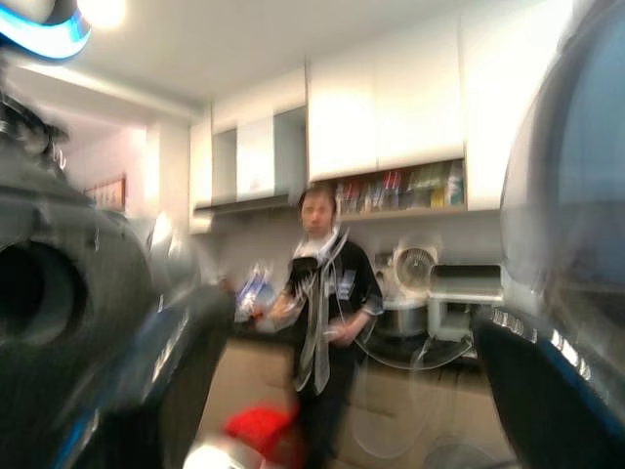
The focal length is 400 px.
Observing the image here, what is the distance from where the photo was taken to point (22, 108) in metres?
0.25

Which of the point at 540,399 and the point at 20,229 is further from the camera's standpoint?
the point at 20,229

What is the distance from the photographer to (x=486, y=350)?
95 millimetres

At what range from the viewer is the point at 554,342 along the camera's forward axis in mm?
80

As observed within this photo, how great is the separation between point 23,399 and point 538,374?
6.59 inches

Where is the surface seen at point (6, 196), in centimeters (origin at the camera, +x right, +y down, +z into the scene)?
(-12.4, -1.4, 15.9)

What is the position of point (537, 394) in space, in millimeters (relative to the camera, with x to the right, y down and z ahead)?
(45, 33, 79)

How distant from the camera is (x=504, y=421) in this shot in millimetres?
88

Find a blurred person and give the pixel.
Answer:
(322,323)

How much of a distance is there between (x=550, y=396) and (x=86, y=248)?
172mm

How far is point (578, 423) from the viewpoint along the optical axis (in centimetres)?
7.0

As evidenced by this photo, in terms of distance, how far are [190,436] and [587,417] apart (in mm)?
71

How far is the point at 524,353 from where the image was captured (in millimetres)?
82

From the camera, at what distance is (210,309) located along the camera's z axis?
0.08 m

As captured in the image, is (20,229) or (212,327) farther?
(20,229)

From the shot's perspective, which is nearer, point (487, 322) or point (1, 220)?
point (487, 322)

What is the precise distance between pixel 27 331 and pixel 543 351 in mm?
180

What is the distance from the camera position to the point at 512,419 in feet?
0.28
